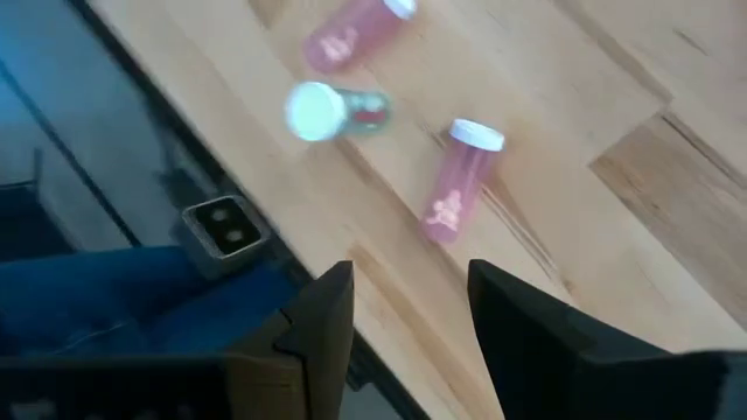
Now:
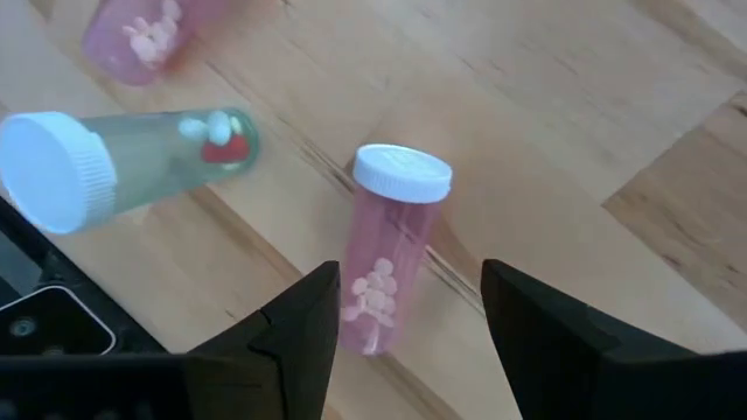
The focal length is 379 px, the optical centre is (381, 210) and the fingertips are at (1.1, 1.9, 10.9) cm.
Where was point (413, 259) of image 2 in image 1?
[473, 192]
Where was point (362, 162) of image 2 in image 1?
[455, 125]
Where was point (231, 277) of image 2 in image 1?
[352, 201]
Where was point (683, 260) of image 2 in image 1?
[631, 201]
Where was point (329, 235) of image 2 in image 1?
[423, 174]
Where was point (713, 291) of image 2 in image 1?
[648, 221]
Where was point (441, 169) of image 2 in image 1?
[498, 135]
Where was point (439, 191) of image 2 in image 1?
[496, 146]
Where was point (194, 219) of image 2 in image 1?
[335, 160]
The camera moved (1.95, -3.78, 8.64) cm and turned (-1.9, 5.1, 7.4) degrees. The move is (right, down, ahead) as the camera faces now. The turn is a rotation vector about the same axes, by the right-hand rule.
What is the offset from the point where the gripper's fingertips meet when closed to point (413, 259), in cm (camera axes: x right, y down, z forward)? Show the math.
In image 1: (473, 192)
Lens distortion: small
Corrected for the turn = (473, 192) rotated by (1.9, -5.1, -7.4) degrees = (434, 170)
Disparity in y = 170 - 259 = -89 px
Pixels from centre = 170 - 210 = -40 px
Depth = (focal length * move down - pixels from centre * move ahead) / disparity = (379 * (-3.78) - (-40) * 8.64) / (-89) = (-1432.62 - (-345.6)) / (-89) = -1087.02 / (-89) = 12.2 cm
Right of the camera = (x - centre x) * depth / focal length = (413 - 381) * 12.2 / 379 = 1.0 cm
Down from the camera = (y - centre y) * depth / focal length = (259 - 210) * 12.2 / 379 = 1.6 cm
Offset = (right, down, depth) - fingertips = (1.0, 1.6, 12.2) - (1.1, 1.9, 10.9) = (-0.1, -0.3, 1.3) cm
Between the fingers? maybe
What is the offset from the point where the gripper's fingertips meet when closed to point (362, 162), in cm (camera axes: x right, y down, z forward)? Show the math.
In image 1: (455, 125)
Lens distortion: small
Corrected for the turn = (455, 125) rotated by (1.9, -5.1, -7.4) degrees = (409, 106)
Disparity in y = 106 - 162 = -56 px
Pixels from centre = 106 - 210 = -104 px
Depth = (focal length * move down - pixels from centre * move ahead) / disparity = (379 * (-3.78) - (-104) * 8.64) / (-56) = (-1432.62 - (-898.56)) / (-56) = -534.06 / (-56) = 9.5 cm
Right of the camera = (x - centre x) * depth / focal length = (362 - 381) * 9.5 / 379 = -0.5 cm
Down from the camera = (y - centre y) * depth / focal length = (162 - 210) * 9.5 / 379 = -1.2 cm
Offset = (right, down, depth) - fingertips = (-0.5, -1.2, 9.5) - (1.1, 1.9, 10.9) = (-1.6, -3.1, -1.4) cm
Between the fingers? no
